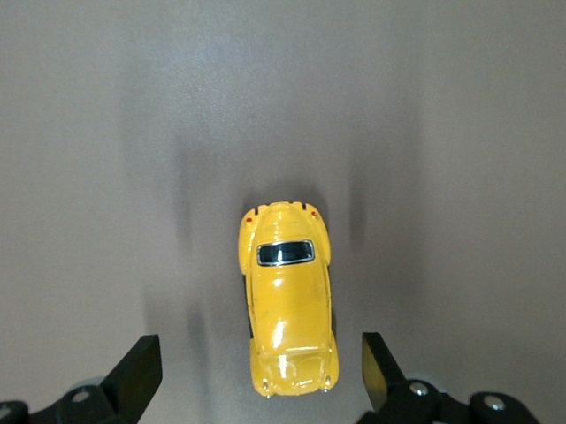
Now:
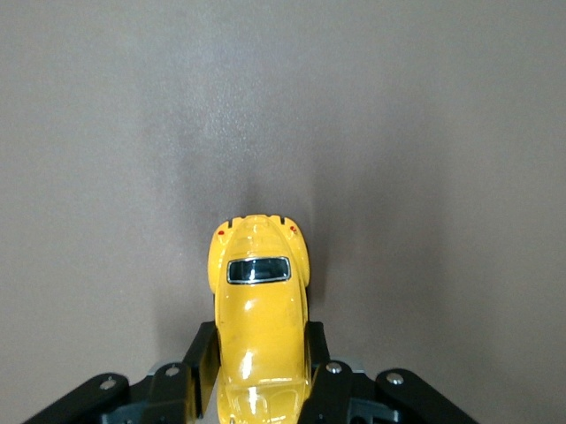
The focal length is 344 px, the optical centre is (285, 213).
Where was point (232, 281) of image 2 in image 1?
moved
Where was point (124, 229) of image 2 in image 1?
out of view
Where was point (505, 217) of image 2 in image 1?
out of view
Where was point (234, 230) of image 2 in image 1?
moved
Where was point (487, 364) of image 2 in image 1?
[519, 68]
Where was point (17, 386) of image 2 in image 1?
[48, 96]
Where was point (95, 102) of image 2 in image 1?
out of view
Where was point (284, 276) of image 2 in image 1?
moved
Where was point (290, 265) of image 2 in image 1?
moved
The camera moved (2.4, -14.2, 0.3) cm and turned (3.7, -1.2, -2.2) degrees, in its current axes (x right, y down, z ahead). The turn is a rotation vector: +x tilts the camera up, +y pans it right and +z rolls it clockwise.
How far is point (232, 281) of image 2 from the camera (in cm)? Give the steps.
Same point in image 1: it moved, so can't triangulate
Estimated depth ≈ 13.8 cm
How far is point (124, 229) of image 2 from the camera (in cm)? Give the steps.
Same point in image 1: out of view, so can't triangulate
Estimated depth ≈ 16.9 cm
